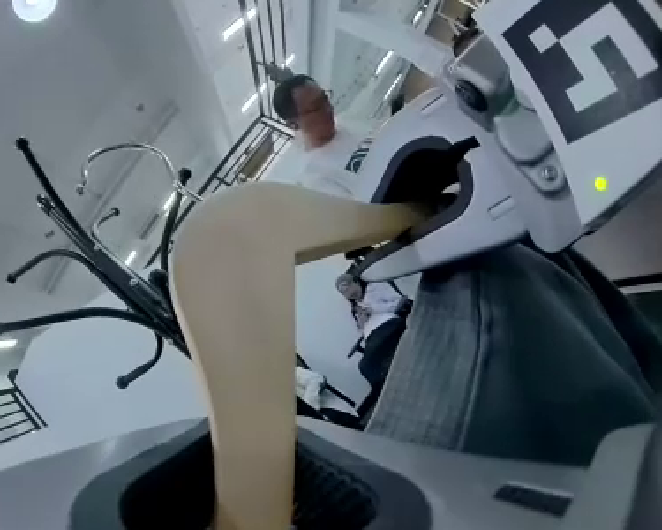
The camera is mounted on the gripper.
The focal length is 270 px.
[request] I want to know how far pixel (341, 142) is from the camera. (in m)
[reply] 1.141 m
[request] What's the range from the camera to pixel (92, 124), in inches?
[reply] 115.9 in
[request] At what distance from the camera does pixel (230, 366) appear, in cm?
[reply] 8.3 cm
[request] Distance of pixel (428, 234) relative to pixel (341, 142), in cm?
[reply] 111.6 cm
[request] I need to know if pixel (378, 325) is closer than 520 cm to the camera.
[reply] yes
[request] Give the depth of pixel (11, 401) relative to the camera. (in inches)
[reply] 59.1 in
